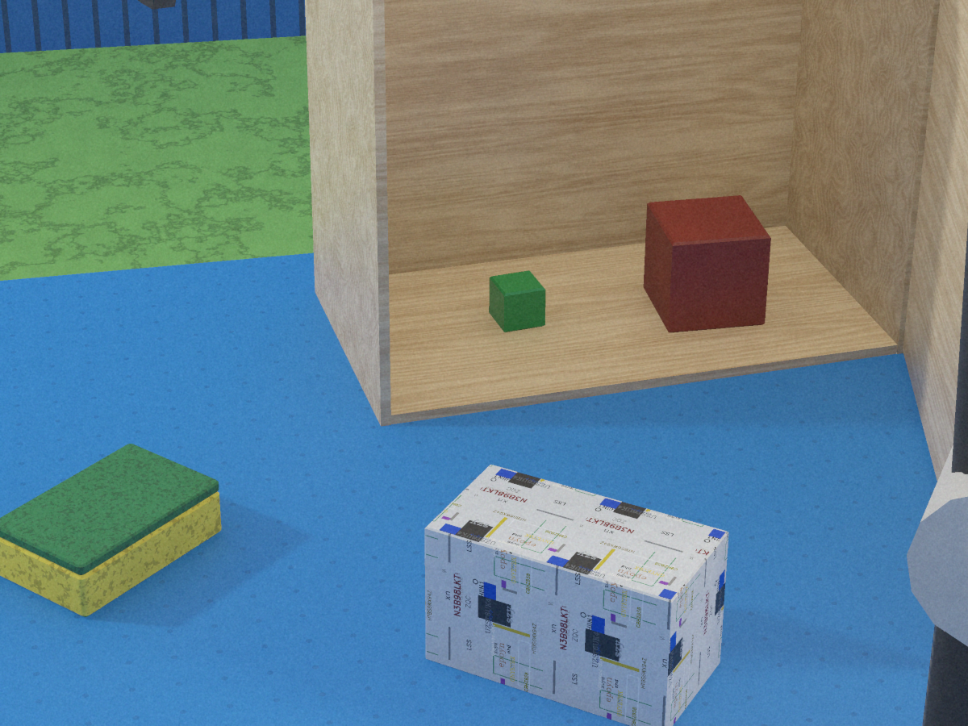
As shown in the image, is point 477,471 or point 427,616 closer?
point 427,616

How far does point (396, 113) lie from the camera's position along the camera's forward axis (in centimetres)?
139.1

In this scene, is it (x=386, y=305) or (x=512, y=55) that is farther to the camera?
(x=512, y=55)

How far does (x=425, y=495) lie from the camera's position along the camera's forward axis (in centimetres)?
122.3

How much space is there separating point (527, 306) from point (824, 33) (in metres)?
0.254

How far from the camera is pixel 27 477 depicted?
1237 millimetres

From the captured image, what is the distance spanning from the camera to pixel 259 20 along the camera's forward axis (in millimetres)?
4135

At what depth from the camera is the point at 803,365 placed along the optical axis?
53.19 inches

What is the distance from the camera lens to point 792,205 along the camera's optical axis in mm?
1493

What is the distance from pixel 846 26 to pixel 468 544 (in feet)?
1.608

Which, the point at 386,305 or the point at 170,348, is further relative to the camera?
the point at 170,348

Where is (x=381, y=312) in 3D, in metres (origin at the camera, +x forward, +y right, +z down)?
(1.253, -0.056, -0.028)

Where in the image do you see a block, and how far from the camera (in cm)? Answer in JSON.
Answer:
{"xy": [517, 301], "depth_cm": 136.6}

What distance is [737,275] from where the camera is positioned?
136.3cm

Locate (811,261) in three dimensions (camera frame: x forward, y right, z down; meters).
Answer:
(1.462, 0.210, -0.065)

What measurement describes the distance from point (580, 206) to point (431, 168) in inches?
4.15

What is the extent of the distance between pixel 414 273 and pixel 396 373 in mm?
131

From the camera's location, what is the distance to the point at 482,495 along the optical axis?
1081mm
